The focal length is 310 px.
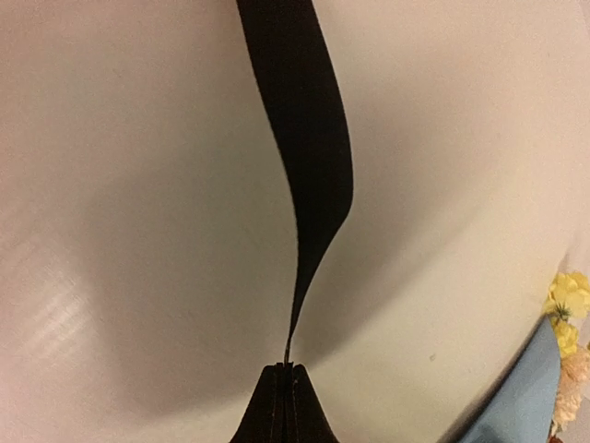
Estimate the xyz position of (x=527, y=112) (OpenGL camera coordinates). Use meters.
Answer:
(0.147, 0.063, -0.146)

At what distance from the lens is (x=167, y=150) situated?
0.078m

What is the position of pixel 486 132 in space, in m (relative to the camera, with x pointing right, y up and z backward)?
(0.098, 0.041, -0.129)

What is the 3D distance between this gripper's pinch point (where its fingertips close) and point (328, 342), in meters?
0.026

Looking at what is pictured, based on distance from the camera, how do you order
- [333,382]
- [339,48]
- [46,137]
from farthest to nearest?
[333,382], [339,48], [46,137]

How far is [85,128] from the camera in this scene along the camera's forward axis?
6.8cm

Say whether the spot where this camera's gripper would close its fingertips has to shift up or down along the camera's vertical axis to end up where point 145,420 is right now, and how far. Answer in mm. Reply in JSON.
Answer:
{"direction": "down", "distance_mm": 23}

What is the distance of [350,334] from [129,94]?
0.114m

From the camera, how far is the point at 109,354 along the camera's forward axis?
0.268 ft

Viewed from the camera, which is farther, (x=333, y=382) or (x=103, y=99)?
(x=333, y=382)

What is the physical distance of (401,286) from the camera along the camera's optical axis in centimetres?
12.4

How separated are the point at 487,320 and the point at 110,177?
8.51 inches

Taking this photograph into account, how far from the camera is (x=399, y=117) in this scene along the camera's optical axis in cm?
10.6

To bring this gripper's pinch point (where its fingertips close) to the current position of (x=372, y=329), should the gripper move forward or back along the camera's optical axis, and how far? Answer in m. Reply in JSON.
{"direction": "forward", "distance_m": 0.029}

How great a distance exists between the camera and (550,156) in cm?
17.1

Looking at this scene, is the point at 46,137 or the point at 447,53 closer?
the point at 46,137

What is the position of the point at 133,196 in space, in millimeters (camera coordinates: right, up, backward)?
(-41, 5, -77)

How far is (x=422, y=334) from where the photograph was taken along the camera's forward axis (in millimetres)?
139

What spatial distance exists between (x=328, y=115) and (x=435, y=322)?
0.116m

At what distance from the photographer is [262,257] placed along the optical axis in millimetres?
96

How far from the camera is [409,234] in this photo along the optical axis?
0.119 meters

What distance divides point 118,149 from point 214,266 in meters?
0.043

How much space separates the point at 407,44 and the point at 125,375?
15.4cm

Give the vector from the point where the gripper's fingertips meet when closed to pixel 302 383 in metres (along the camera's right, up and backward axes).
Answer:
(0.004, 0.006, 0.016)

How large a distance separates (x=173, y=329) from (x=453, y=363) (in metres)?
0.167

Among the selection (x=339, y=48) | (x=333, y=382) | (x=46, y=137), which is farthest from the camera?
(x=333, y=382)
